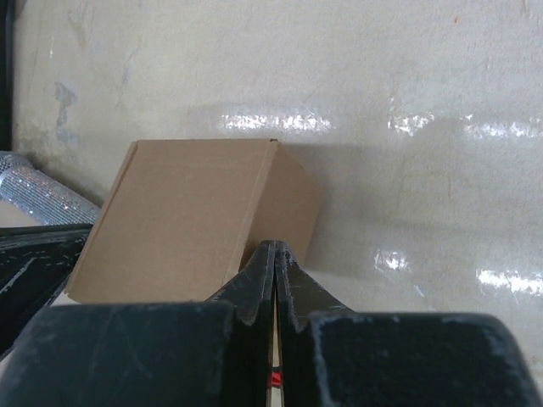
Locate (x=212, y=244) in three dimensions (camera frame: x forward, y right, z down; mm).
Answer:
(149, -29, 16)

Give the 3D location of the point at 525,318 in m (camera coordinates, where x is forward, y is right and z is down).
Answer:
(0.192, 0.144, 0.064)

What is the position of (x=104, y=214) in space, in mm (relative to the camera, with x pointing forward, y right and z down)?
(191, -100, 4)

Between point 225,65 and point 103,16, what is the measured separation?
13.0cm

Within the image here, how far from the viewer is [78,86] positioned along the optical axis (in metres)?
0.31

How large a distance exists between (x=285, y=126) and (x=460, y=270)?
145 mm

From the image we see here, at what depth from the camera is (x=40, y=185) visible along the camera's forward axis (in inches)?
12.41

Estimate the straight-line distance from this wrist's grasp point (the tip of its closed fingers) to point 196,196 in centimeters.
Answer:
4.8

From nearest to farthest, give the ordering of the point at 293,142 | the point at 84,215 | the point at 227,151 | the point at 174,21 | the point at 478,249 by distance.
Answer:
1. the point at 227,151
2. the point at 478,249
3. the point at 293,142
4. the point at 174,21
5. the point at 84,215

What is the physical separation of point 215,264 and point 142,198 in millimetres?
66

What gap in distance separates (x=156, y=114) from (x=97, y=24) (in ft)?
0.32

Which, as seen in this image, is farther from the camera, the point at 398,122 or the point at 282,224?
the point at 398,122

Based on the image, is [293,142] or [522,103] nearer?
[522,103]

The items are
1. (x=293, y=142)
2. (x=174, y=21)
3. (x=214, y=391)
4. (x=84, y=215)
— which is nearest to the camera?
(x=214, y=391)

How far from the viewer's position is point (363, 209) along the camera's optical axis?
8.64 inches

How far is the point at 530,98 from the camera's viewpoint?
0.17 metres

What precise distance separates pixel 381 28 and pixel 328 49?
3.3 cm

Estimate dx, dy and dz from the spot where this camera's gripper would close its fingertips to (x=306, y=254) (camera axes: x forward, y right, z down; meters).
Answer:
(0.093, 0.022, 0.016)

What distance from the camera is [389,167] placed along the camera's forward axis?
20.8cm

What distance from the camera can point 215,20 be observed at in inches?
9.36

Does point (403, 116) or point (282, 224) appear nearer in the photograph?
point (282, 224)

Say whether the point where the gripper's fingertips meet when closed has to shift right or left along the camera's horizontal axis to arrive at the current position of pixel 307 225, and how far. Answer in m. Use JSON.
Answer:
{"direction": "right", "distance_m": 0.019}

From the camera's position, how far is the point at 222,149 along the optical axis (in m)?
0.17

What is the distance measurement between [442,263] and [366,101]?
0.11 m

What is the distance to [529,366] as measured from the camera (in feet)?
0.64

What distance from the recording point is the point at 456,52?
0.597 ft

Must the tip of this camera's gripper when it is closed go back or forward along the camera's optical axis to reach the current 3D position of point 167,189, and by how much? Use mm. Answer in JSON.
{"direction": "forward", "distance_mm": 27}
